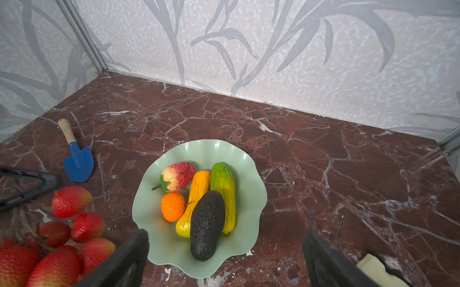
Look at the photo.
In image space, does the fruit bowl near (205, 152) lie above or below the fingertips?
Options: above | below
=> above
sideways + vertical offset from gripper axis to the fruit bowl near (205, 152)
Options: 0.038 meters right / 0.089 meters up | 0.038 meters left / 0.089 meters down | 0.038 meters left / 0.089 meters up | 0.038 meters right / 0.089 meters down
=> 0.038 meters left / 0.089 meters down
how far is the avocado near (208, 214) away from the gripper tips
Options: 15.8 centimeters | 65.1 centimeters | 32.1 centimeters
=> 15.8 centimeters
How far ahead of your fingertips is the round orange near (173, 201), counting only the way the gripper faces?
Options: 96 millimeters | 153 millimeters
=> 153 millimeters
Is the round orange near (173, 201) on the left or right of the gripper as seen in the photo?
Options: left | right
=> left
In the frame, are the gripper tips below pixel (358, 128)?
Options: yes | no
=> yes
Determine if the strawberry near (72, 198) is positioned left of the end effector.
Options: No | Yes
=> Yes
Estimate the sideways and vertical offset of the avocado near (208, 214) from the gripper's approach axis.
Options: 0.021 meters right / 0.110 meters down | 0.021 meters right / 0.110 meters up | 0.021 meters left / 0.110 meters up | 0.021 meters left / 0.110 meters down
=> 0.021 meters left / 0.110 meters down
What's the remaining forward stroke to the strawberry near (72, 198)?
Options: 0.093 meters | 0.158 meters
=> 0.093 meters
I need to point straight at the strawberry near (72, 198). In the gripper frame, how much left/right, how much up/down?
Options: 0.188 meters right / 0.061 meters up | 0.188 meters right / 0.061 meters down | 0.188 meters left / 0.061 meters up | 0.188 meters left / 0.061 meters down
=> 0.188 meters left / 0.061 meters down
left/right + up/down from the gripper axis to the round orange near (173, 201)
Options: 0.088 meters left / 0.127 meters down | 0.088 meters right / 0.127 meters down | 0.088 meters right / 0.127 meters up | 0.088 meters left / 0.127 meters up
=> 0.088 meters left / 0.127 meters down
